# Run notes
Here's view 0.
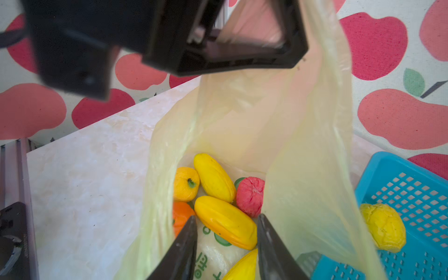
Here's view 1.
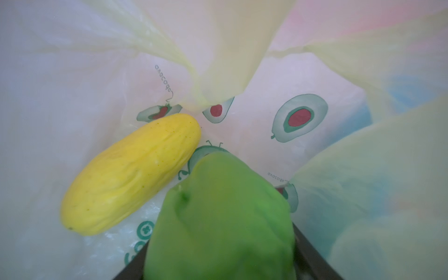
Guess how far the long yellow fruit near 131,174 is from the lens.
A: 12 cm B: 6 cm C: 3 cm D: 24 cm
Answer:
A
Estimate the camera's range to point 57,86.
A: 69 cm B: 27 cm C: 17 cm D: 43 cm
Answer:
C
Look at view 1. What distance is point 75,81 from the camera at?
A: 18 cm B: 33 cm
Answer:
A
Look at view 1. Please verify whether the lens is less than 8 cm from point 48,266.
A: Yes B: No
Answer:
B
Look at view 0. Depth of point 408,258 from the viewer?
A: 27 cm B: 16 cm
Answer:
A
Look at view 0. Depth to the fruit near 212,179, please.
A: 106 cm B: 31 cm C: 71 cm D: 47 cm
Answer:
B
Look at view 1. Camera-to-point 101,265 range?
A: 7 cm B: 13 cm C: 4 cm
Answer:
B
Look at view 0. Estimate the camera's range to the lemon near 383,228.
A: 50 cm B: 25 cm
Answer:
B
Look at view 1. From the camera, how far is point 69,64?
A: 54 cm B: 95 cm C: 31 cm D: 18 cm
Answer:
D
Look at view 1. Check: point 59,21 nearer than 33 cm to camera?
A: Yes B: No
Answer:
A
